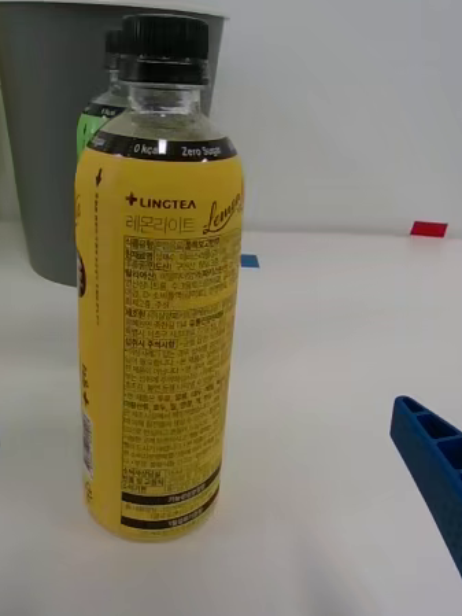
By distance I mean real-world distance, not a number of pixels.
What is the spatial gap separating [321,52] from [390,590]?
1.668 feet

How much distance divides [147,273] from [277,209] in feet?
1.590

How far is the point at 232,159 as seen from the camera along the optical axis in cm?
18.3

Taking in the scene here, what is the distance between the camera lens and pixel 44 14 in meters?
0.350

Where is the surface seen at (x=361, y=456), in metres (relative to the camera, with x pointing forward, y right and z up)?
(0.307, 0.071, -0.080)

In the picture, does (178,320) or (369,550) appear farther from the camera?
(369,550)

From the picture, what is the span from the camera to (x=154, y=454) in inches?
8.44

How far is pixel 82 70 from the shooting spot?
36.9cm

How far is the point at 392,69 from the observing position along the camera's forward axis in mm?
577

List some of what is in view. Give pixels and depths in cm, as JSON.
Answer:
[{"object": "yellow bottle", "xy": [158, 331], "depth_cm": 19.0}, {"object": "upright yellow-label black-capped plastic bottle", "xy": [155, 288], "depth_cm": 18.2}]

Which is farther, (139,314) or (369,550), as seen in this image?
(369,550)

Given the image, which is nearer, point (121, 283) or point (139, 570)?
point (121, 283)

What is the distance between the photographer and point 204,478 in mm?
233

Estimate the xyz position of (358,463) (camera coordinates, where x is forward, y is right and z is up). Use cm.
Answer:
(30.1, 6.8, -8.2)

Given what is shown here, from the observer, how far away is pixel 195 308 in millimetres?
190

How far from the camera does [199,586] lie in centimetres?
22.5

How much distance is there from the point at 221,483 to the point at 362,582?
0.251 ft

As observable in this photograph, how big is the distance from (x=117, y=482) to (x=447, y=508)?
0.462 feet
